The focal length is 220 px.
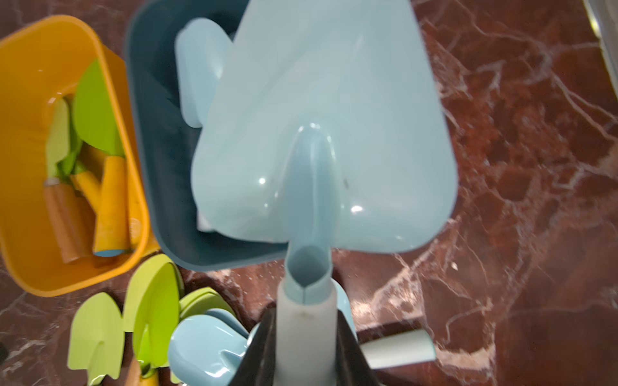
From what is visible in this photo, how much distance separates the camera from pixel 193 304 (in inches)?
9.86

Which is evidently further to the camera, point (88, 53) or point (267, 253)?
point (88, 53)

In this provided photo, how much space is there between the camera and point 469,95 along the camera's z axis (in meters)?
0.24

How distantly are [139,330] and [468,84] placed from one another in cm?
45.6

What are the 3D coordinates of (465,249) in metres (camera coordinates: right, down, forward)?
(0.178, 0.057, 0.238)

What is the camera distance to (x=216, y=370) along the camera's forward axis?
9.67 inches

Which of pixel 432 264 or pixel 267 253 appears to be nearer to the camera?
pixel 267 253

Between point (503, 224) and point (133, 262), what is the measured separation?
378 millimetres

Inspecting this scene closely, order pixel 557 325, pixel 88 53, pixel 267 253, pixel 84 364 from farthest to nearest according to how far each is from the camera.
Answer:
1. pixel 84 364
2. pixel 88 53
3. pixel 557 325
4. pixel 267 253

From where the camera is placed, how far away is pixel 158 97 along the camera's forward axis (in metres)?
0.23

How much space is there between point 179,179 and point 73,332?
254 mm

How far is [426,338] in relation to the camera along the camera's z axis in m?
0.23

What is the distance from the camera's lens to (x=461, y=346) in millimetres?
238

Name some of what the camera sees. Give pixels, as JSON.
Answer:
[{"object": "light blue shovel", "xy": [320, 133]}]

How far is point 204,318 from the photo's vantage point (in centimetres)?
23.7

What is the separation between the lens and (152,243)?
0.22m

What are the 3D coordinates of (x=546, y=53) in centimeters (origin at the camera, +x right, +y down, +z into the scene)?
(25.8, -13.9, 22.9)

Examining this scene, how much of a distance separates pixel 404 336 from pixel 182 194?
0.930ft
